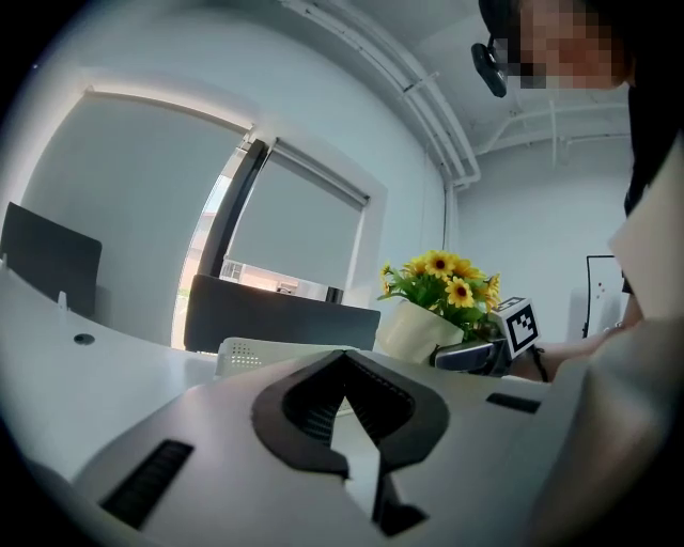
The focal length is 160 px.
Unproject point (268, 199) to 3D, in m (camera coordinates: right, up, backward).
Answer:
(-0.359, 0.371, -0.725)

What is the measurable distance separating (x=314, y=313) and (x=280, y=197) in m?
0.608

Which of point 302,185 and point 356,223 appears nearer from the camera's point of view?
point 302,185

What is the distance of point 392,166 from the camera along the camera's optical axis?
1.015 metres

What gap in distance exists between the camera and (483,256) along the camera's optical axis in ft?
4.715

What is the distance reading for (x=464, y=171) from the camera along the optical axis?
4.828 feet

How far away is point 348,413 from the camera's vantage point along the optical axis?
0.599ft

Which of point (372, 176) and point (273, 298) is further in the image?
point (372, 176)

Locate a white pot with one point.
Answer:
[418, 331]

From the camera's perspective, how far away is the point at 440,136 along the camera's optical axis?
1.166 meters

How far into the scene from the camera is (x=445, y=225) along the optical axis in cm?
162.3

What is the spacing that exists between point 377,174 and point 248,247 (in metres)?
0.860

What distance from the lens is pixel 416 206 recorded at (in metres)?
1.201

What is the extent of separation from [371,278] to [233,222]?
0.760 metres

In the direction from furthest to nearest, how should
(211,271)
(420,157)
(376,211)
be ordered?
(420,157), (376,211), (211,271)

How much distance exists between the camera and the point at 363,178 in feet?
2.981

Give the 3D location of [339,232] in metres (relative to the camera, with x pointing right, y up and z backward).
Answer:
(-0.010, 0.256, -0.983)

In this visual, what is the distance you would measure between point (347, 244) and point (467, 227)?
164.4cm
